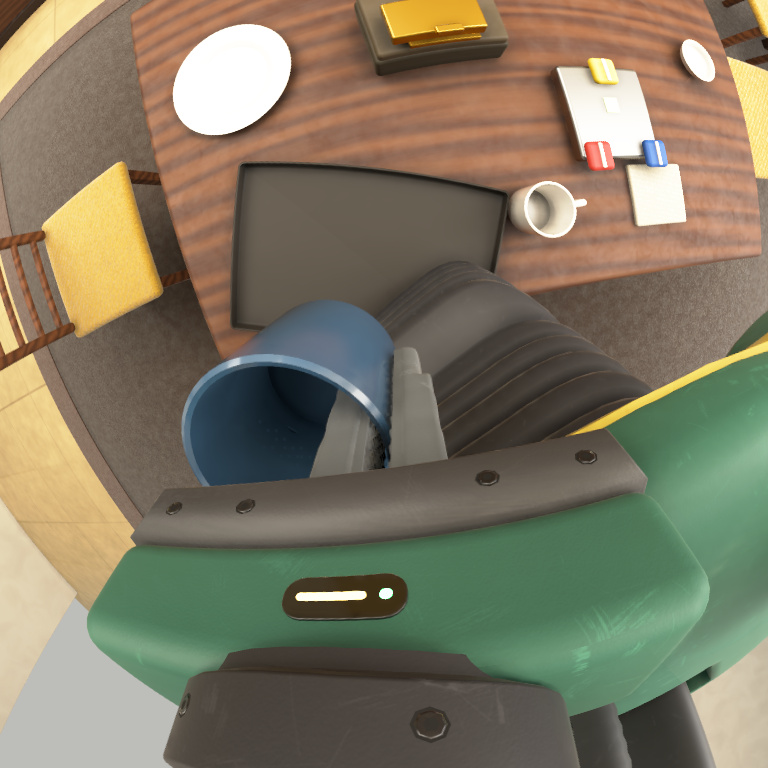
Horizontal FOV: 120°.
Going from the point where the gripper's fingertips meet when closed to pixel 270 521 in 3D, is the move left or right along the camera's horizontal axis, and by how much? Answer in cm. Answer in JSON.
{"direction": "left", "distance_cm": 2.6}

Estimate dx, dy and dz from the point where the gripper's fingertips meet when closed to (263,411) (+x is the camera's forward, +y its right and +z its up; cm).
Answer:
(1.3, -7.1, -2.1)

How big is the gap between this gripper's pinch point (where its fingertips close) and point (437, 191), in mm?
478

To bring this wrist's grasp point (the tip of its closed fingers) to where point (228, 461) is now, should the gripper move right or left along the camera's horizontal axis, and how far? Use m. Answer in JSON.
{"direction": "left", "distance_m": 0.075}

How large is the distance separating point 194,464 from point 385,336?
0.112 m

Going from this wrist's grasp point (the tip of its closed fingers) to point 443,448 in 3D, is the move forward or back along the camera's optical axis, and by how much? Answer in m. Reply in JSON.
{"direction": "back", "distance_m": 0.089}

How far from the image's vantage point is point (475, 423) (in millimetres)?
312

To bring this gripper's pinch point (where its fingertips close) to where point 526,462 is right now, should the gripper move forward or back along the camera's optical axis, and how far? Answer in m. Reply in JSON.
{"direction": "back", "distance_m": 0.118}

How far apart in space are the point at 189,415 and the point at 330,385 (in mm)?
101

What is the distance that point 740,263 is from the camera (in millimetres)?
1160

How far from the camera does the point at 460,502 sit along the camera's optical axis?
0.062 meters

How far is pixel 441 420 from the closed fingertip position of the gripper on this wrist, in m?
0.191

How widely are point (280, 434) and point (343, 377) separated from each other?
0.102 meters

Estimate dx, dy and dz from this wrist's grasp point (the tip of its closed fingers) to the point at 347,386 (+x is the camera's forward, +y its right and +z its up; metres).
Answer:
(-0.071, -0.015, -0.006)

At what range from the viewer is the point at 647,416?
0.089 metres

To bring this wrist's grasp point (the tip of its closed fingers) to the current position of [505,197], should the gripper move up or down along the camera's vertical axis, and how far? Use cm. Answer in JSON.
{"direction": "up", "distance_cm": 30.0}

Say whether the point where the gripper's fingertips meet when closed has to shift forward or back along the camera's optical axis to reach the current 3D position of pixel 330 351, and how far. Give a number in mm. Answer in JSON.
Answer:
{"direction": "back", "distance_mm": 59}

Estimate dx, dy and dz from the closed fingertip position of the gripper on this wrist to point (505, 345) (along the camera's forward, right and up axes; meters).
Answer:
(0.197, 0.128, 0.036)

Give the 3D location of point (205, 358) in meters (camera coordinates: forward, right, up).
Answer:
(1.482, -0.783, 0.112)

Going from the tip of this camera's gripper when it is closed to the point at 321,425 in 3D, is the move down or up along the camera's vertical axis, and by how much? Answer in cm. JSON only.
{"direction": "down", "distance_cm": 3.1}
